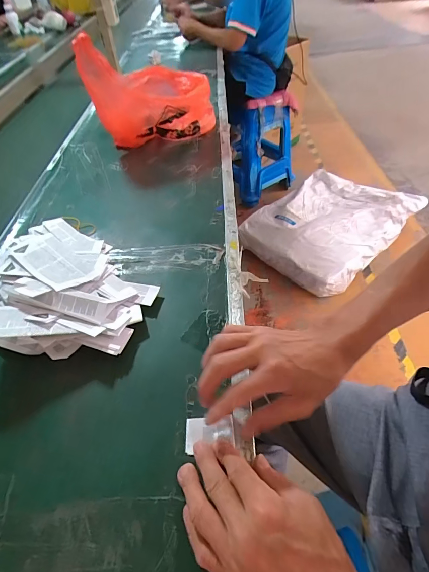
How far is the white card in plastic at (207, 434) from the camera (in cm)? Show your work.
Edge pixels: (185, 435), (233, 435)
Physical span ≈ 5.0 cm
Span in pixels = 233 - 185 = 48 px
Focal length ≈ 330 px
Depth = focal length × physical span / span in pixels = 330 × 5.0 / 48 = 34.4 cm
